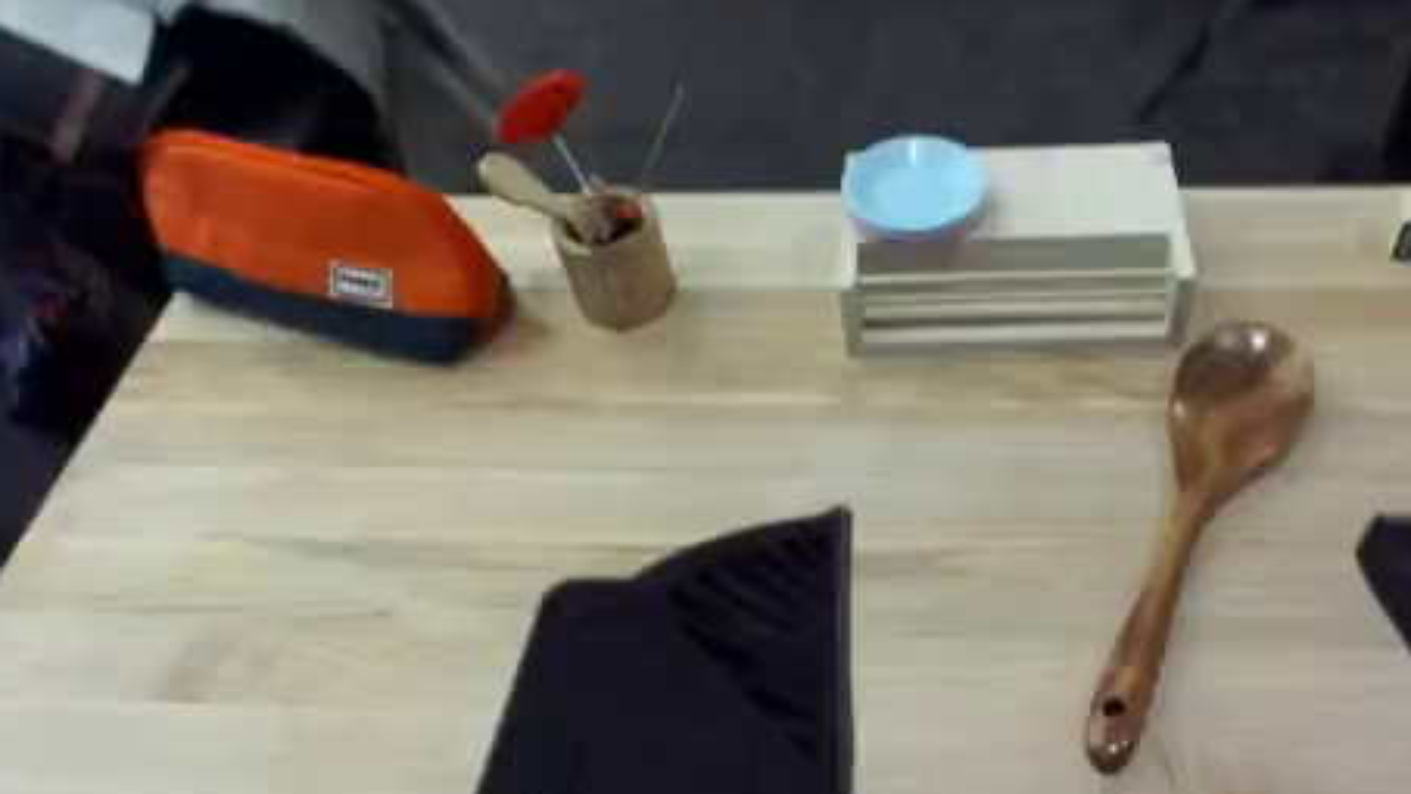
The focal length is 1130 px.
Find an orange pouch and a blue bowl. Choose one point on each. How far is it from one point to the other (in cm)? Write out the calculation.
Orange pouch: pixel (306, 241), depth ≈ 63.3 cm
Blue bowl: pixel (914, 185), depth ≈ 61.5 cm
Offset in the image plane ≈ 33.9 cm
Depth offset = 63.3 - 61.5 = 1.8 cm
Straight-line distance = √(offset in the image plane² + depth offset²) = √(33.9² + 1.8²) = 33.9 cm
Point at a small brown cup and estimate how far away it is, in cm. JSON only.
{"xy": [612, 263], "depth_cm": 62.8}
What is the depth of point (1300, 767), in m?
0.470
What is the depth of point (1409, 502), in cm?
54.4
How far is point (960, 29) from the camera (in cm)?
238.1
